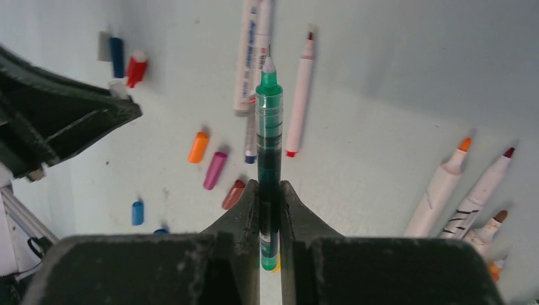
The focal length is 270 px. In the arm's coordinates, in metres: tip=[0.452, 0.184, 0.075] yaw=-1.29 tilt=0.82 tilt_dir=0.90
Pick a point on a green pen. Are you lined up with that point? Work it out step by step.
Green pen: at (268, 90)
Where the gripper would land if lowered straight down: (318, 158)
Gap right in the image ≈ 0.022 m, ignoring height (the point only appears left of the landing spot because of the viewpoint)
Gap up in the image ≈ 0.052 m
Image right, in the arm's axes = (cos(yaw), sin(yaw)) = (cos(-1.29), sin(-1.29)) = (0.277, -0.961)
Image up, in the arm's axes = (-sin(yaw), cos(yaw)) = (0.961, 0.277)
Move = gap right × image right + gap up × image up = 0.022 × (0.277, -0.961) + 0.052 × (0.961, 0.277) = (0.056, -0.007) m
Target = tip + move = (0.452, 0.184) + (0.056, -0.007) = (0.508, 0.177) m
Length of the move = √(0.056² + (-0.007)²) = 0.056 m
Lined up (within 0.02 m)? 0.056 ≥ 0.02, so no
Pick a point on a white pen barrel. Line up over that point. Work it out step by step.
White pen barrel: at (444, 181)
Where the gripper would land if lowered straight down: (318, 158)
Gap right in the image ≈ 0.081 m
Gap up in the image ≈ -0.001 m
Image right, in the arm's axes = (cos(yaw), sin(yaw)) = (cos(-1.29), sin(-1.29)) = (0.277, -0.961)
Image up, in the arm's axes = (-sin(yaw), cos(yaw)) = (0.961, 0.277)
Move = gap right × image right + gap up × image up = 0.081 × (0.277, -0.961) + (-0.001) × (0.961, 0.277) = (0.021, -0.078) m
Target = tip + move = (0.452, 0.184) + (0.021, -0.078) = (0.473, 0.106) m
Length of the move = √(0.021² + (-0.078)²) = 0.081 m
Lined up to begin with (within 0.02 m)? 0.081 ≥ 0.02, so no
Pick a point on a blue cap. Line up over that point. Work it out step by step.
Blue cap: at (250, 158)
Where the gripper would land if lowered straight down: (318, 158)
Gap right in the image ≈ -0.057 m
Gap up in the image ≈ -0.005 m
Image right, in the arm's axes = (cos(yaw), sin(yaw)) = (cos(-1.29), sin(-1.29)) = (0.277, -0.961)
Image up, in the arm's axes = (-sin(yaw), cos(yaw)) = (0.961, 0.277)
Move = gap right × image right + gap up × image up = -0.057 × (0.277, -0.961) + (-0.005) × (0.961, 0.277) = (-0.021, 0.053) m
Target = tip + move = (0.452, 0.184) + (-0.021, 0.053) = (0.431, 0.237) m
Length of the move = √((-0.021)² + 0.053²) = 0.057 m
Lined up to begin with (within 0.02 m)? 0.057 ≥ 0.02, so no
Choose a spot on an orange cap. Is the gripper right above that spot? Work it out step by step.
Orange cap: at (203, 139)
Where the gripper would land if lowered straight down: (318, 158)
Gap right in the image ≈ -0.110 m
Gap up in the image ≈ 0.006 m
Image right, in the arm's axes = (cos(yaw), sin(yaw)) = (cos(-1.29), sin(-1.29)) = (0.277, -0.961)
Image up, in the arm's axes = (-sin(yaw), cos(yaw)) = (0.961, 0.277)
Move = gap right × image right + gap up × image up = -0.110 × (0.277, -0.961) + 0.006 × (0.961, 0.277) = (-0.025, 0.107) m
Target = tip + move = (0.452, 0.184) + (-0.025, 0.107) = (0.427, 0.291) m
Length of the move = √((-0.025)² + 0.107²) = 0.110 m
Lined up (within 0.02 m)? 0.110 ≥ 0.02, so no
